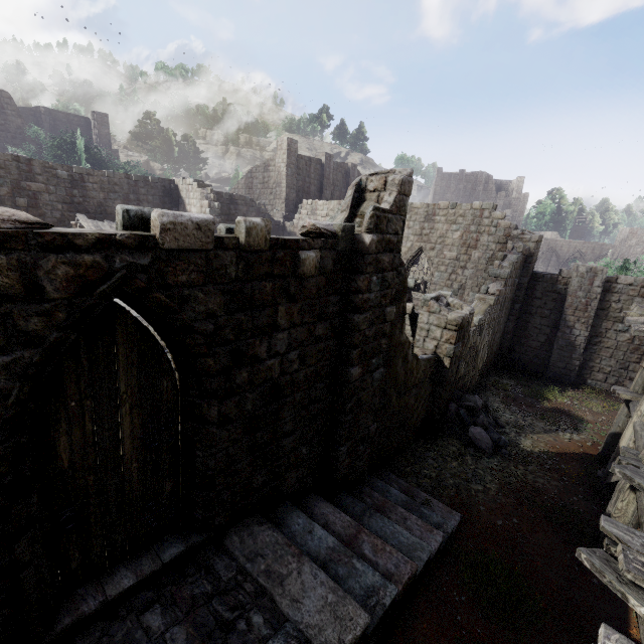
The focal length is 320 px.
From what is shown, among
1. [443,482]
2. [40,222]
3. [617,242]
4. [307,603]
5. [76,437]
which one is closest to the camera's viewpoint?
[40,222]

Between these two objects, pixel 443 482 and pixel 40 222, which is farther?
pixel 443 482

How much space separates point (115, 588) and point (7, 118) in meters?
43.2

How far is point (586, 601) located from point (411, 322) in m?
8.00

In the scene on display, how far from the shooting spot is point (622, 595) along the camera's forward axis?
439 cm

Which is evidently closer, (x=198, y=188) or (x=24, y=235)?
(x=24, y=235)

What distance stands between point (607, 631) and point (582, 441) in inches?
419

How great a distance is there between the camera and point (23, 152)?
25703mm

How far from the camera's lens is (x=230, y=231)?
442cm

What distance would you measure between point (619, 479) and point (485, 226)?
1414cm

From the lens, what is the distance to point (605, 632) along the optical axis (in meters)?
3.62

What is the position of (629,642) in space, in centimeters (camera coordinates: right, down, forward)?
(339, 354, 355)

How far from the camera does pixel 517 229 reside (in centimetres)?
1766

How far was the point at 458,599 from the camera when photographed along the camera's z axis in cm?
607

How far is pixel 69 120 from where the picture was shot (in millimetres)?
39281

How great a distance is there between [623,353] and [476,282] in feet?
26.3

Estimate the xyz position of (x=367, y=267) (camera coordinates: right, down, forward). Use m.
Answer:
(0.82, -0.98, 5.77)

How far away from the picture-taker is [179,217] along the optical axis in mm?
3279

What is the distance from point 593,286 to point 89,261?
20935 millimetres

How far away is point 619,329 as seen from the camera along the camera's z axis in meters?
16.6

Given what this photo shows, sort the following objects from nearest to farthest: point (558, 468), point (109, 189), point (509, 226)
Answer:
point (558, 468)
point (509, 226)
point (109, 189)

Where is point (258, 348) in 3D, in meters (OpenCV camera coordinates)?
(-0.94, 0.39, 4.74)

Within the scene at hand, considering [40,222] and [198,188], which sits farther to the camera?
[198,188]
